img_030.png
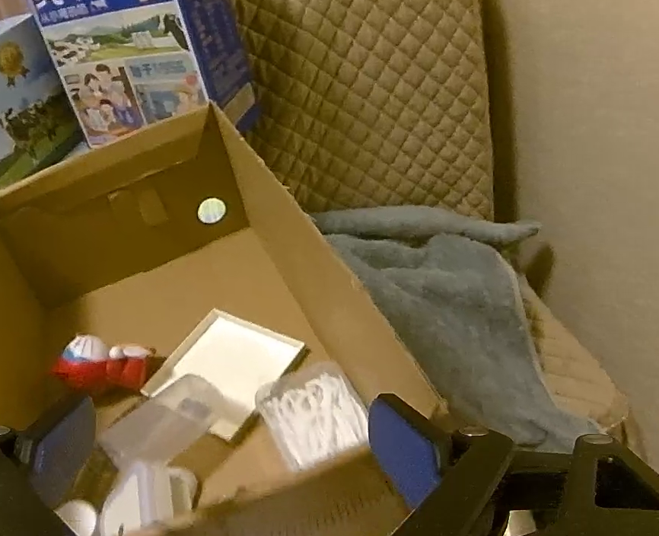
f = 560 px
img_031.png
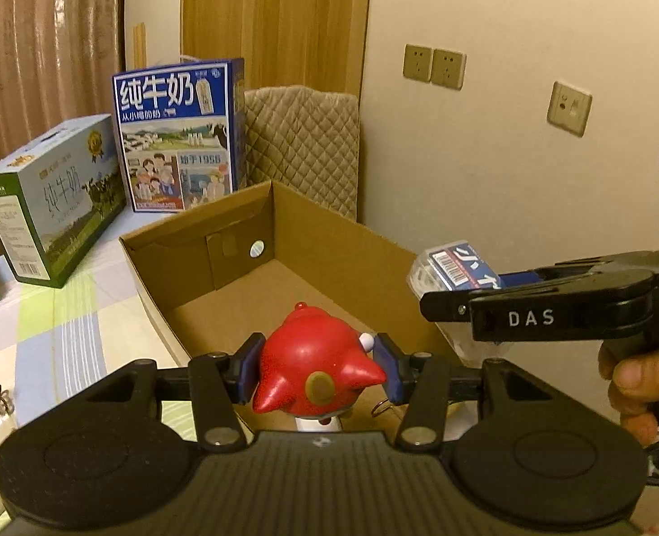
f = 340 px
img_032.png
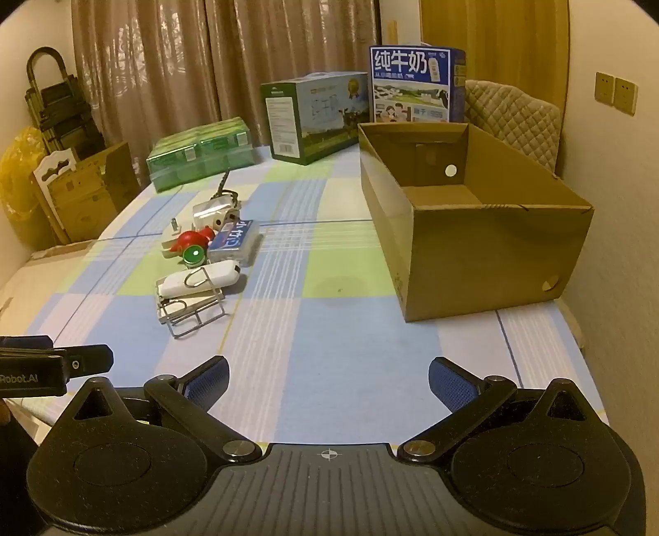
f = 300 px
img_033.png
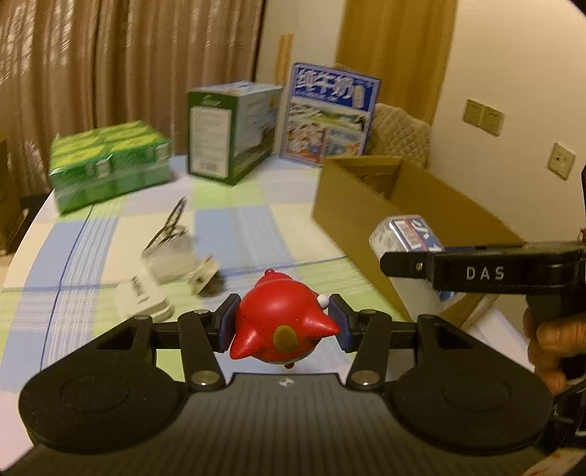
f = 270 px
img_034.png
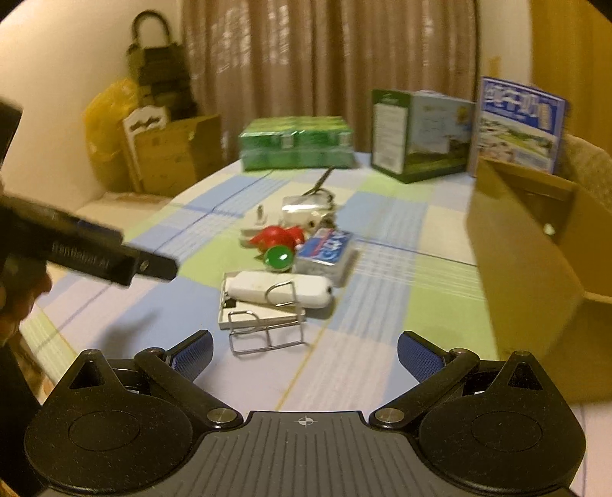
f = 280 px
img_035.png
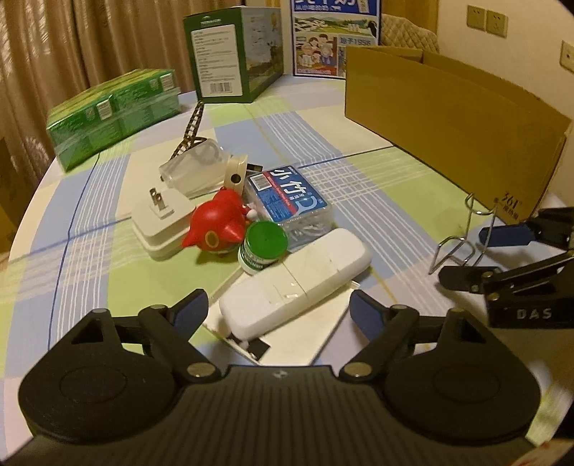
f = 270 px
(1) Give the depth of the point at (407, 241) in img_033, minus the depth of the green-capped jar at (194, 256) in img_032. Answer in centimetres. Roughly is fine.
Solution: -19 centimetres
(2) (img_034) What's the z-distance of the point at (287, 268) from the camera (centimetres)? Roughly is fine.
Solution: About 32 centimetres
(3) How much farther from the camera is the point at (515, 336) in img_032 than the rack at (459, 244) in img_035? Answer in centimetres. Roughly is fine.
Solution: 6 centimetres
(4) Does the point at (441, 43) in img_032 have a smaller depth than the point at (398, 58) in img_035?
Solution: No
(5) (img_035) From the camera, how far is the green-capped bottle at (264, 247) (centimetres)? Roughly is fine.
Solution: About 18 centimetres
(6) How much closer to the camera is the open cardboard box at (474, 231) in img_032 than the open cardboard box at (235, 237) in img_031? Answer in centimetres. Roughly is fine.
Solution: 18 centimetres
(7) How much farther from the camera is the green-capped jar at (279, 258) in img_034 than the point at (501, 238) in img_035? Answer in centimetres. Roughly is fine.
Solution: 14 centimetres
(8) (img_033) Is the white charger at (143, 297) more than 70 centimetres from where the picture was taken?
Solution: No
